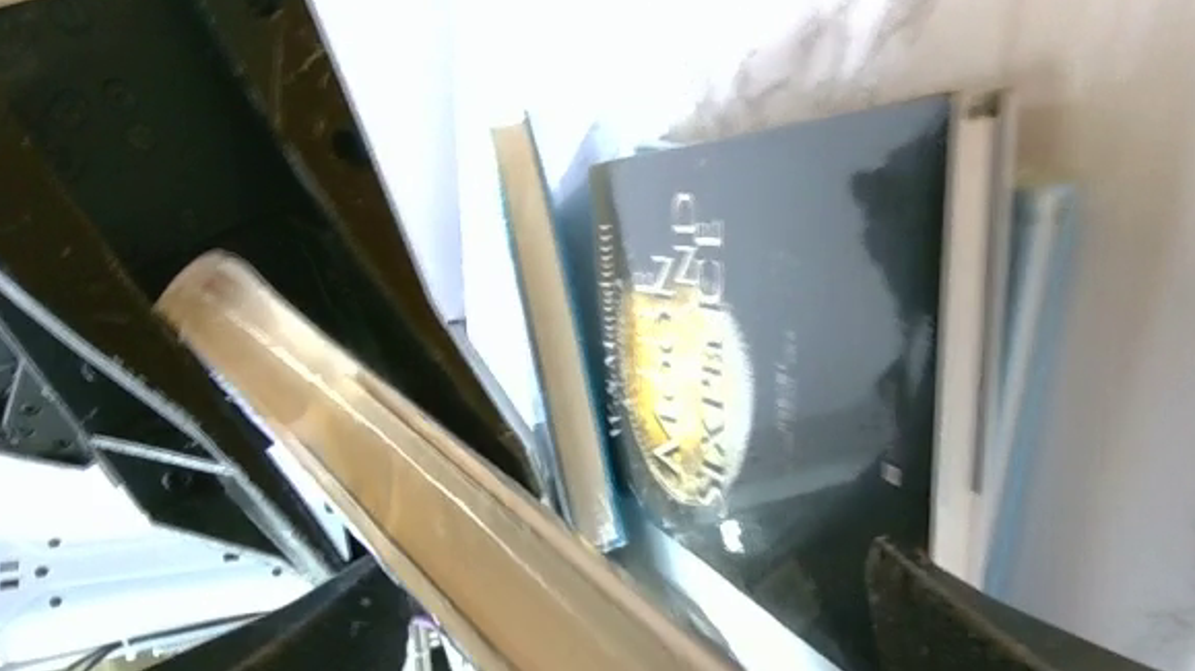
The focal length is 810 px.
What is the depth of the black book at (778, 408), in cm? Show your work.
Actual size ≈ 14.5 cm
Endpoints: (767, 607), (796, 125)
Apparent size = sqrt((796 - 767)^2 + (607 - 125)^2) = 483 px
Distance = focal length * actual size / apparent size = 810 * 14.5 / 483 = 24.3 cm
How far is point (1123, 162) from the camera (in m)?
0.17
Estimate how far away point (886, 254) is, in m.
0.18
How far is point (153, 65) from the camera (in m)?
0.16
